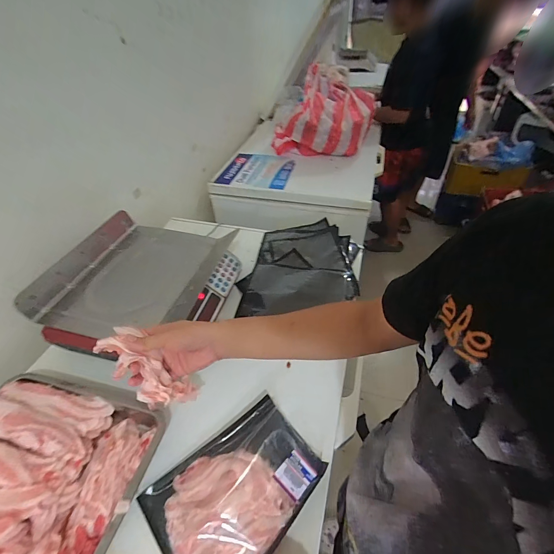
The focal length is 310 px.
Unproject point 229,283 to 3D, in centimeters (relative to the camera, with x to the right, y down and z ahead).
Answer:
(-11.9, 1.6, 76.2)

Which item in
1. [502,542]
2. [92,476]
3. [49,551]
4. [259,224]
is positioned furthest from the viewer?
[259,224]

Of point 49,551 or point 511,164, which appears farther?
point 511,164

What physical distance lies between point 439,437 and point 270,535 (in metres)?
0.312

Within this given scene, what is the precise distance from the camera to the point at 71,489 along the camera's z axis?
1.547 feet

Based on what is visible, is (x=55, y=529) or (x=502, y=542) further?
(x=55, y=529)

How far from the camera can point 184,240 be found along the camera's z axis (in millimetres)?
788

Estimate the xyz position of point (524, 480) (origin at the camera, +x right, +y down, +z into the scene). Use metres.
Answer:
(0.167, 0.137, 0.207)

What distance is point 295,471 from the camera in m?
0.468

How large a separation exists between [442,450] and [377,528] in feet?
0.493

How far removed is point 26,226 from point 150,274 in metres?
0.313

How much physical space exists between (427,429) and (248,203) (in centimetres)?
104.9

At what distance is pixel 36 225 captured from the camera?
741 millimetres

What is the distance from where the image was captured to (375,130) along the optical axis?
4.365 ft

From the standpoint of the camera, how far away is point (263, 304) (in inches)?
29.72

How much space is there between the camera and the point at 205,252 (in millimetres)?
741

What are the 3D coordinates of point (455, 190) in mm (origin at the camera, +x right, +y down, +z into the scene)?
(1244, -605, 2142)

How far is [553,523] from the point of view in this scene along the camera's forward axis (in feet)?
0.610

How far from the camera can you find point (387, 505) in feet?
1.173

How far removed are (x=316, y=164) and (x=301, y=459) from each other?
3.540 ft

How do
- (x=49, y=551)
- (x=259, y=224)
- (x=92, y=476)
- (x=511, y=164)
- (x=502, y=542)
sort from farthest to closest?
(x=511, y=164)
(x=259, y=224)
(x=92, y=476)
(x=49, y=551)
(x=502, y=542)

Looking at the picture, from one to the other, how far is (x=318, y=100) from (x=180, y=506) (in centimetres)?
125.7

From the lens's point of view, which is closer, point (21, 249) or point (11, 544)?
point (11, 544)
